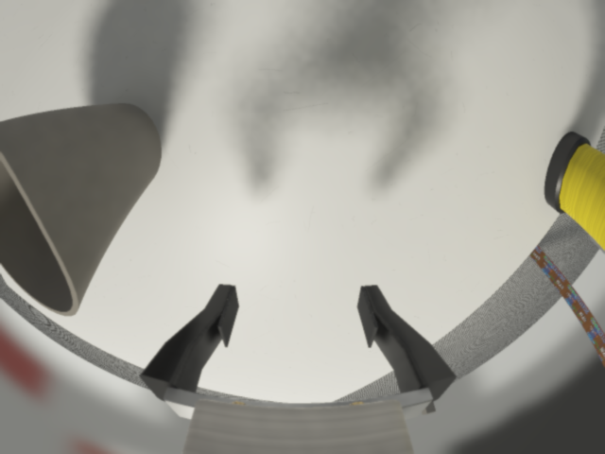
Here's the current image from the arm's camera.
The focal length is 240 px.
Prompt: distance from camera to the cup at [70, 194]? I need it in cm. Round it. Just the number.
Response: 5

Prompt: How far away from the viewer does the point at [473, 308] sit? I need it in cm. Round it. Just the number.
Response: 25

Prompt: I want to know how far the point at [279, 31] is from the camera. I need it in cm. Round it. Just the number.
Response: 9

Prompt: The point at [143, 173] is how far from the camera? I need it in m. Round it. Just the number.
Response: 0.11

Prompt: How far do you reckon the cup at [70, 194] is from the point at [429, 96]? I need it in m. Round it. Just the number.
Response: 0.18

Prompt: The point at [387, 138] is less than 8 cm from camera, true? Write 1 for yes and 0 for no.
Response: 0

